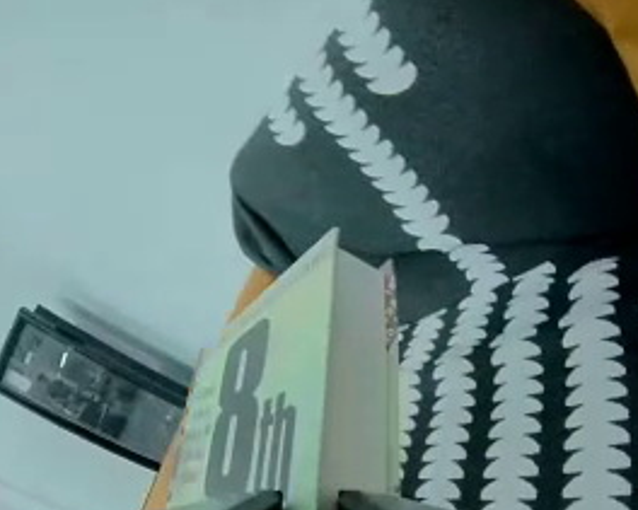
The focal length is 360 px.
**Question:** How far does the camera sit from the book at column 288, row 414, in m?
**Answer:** 0.121

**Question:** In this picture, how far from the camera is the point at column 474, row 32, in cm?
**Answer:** 25.7

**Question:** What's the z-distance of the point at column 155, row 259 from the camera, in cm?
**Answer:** 90.9

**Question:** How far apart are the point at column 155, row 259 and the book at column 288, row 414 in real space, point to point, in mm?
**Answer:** 890

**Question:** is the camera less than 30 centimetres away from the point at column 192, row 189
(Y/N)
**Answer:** N

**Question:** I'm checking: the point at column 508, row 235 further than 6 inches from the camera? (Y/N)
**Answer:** Y

